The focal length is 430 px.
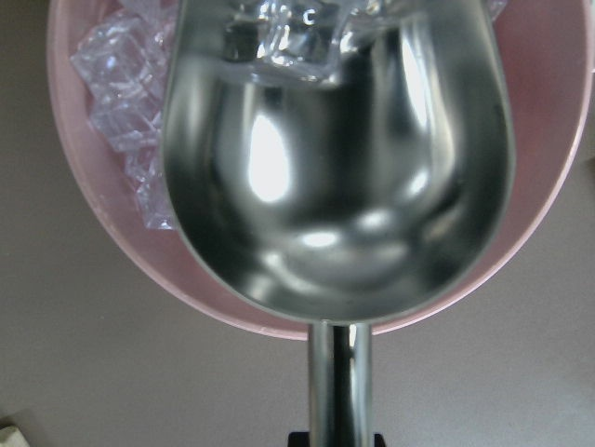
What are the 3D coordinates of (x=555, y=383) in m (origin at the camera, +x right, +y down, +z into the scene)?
(0.188, 0.118, 0.313)

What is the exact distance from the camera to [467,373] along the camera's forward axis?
303mm

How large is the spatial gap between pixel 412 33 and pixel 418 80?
1.7 cm

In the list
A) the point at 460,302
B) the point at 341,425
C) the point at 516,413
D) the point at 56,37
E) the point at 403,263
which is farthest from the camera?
the point at 516,413

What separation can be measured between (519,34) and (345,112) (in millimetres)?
119

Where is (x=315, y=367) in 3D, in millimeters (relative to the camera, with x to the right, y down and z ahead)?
(5, 39, 116)

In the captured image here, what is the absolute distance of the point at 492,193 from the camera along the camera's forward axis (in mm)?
130

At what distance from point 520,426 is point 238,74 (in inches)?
12.70

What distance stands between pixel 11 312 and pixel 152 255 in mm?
150

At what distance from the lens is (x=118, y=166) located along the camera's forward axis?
0.587ft

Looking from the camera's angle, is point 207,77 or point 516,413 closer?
point 207,77

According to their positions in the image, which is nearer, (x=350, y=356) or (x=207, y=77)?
(x=350, y=356)

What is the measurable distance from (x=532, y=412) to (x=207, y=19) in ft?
1.109

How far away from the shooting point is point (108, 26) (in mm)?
164

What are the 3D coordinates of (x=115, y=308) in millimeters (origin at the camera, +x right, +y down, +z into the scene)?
(-112, 53, 264)

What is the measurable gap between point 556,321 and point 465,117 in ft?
0.762

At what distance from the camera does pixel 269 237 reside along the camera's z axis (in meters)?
0.135

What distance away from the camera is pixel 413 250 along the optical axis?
0.133 m

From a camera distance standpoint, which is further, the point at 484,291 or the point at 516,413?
the point at 516,413

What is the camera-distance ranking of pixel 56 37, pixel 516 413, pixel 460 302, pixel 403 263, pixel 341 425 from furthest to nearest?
1. pixel 516 413
2. pixel 460 302
3. pixel 56 37
4. pixel 403 263
5. pixel 341 425

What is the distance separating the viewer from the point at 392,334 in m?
0.290

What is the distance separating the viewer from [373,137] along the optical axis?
14.7cm

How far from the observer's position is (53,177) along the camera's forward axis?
0.802ft
